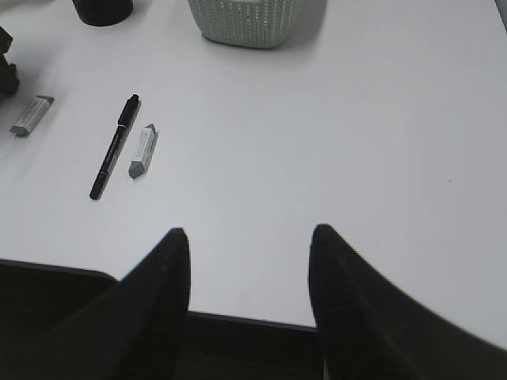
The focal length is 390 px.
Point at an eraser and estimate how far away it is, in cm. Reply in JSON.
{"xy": [139, 164], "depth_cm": 39.1}
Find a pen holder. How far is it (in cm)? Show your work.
Position in the image: (261, 24)
Edges: (196, 24), (294, 24)
Span in the image = 294 − 196 = 98 px
Real span ≈ 12.3 cm
Distance = focal length × real span ÷ span in the image = 390 × 12.3 ÷ 98 = 48.9 cm
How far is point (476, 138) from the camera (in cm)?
42.3
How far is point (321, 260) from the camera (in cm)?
10.6
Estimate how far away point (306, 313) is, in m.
0.324
